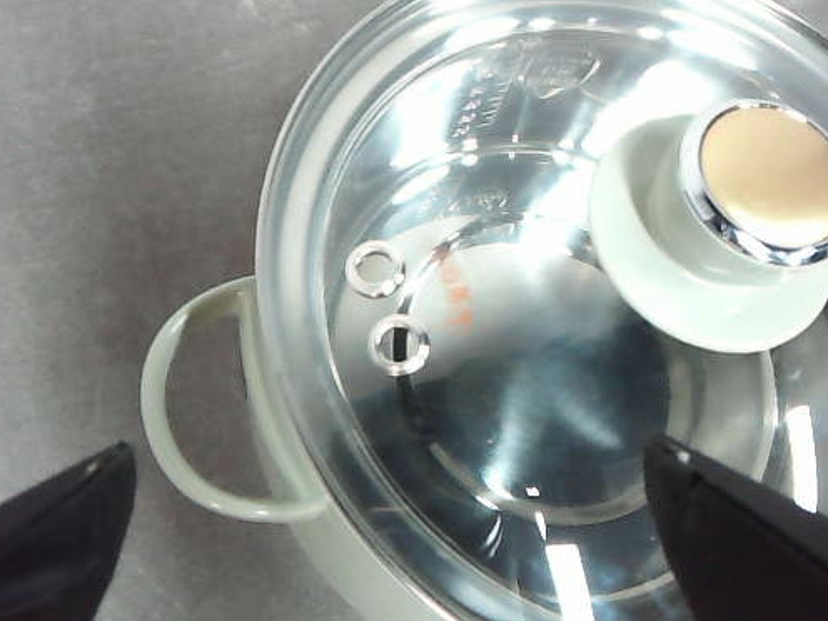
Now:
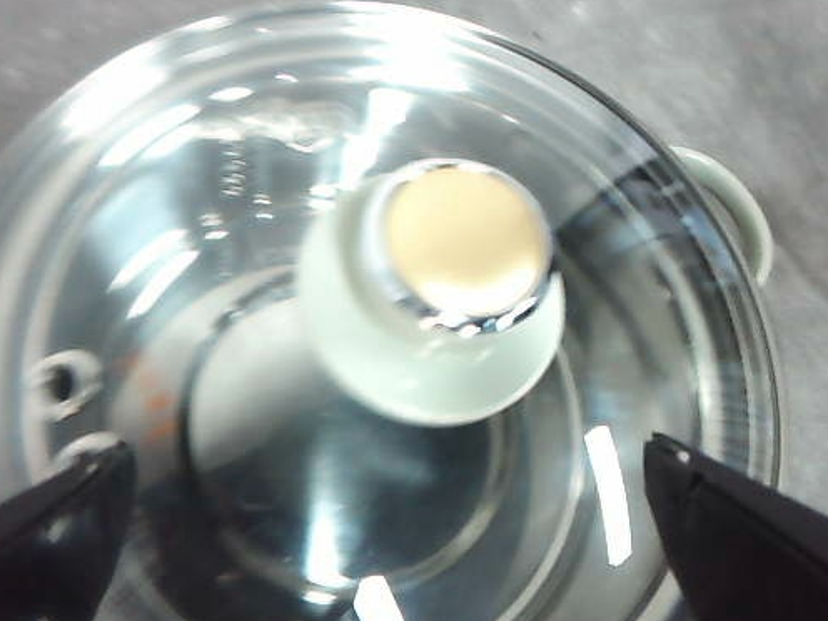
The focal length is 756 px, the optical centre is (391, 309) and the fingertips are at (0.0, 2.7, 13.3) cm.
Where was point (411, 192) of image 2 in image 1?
[731, 125]
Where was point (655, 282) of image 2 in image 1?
out of view
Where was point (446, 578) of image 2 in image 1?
[605, 528]
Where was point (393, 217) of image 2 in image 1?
[713, 143]
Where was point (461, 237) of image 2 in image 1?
[773, 172]
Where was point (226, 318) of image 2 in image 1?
[447, 246]
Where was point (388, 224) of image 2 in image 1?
[708, 149]
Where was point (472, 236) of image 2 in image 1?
[784, 172]
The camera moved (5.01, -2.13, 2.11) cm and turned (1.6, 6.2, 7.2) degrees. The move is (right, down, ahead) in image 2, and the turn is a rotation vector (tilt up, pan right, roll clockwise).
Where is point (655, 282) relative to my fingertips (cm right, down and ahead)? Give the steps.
In image 1: out of view, so can't triangulate
Depth ≈ 26.8 cm
Right of the camera = (x - centre x) × depth / focal length = (655 - 391) × 26.8 / 756 = 9.4 cm
Down from the camera = (y - centre y) × depth / focal length = (282 - 309) × 26.8 / 756 = -1.0 cm
Offset = (right, down, depth) - fingertips = (9.4, -1.0, 26.8) - (0.0, 2.7, 13.3) = (9.4, -3.7, 13.5) cm
Between the fingers? no
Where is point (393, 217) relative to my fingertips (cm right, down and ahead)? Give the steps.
In image 1: (713, 143)
Lens distortion: small
Without the rotation = (713, 143) rotated by (-1.6, -6.2, -7.2) degrees = (598, 138)
Shift in x = 598 - 393 = 205 px
Pixels from centre = 598 - 391 = 207 px
Depth = (focal length × move right - pixels from centre × move ahead) / shift = (756 × 5.01 - 207 × 2.11) / 205 = (3787.56 - 436.77) / 205 = 3350.79 / 205 = 16.3 cm
Right of the camera = (x - centre x) × depth / focal length = (393 - 391) × 16.3 / 756 = 0.0 cm
Down from the camera = (y - centre y) × depth / focal length = (217 - 309) × 16.3 / 756 = -2.0 cm
Offset = (right, down, depth) - fingertips = (0.0, -2.0, 16.3) - (0.0, 2.7, 13.3) = (0.0, -4.7, 3.0) cm
Between the fingers? no
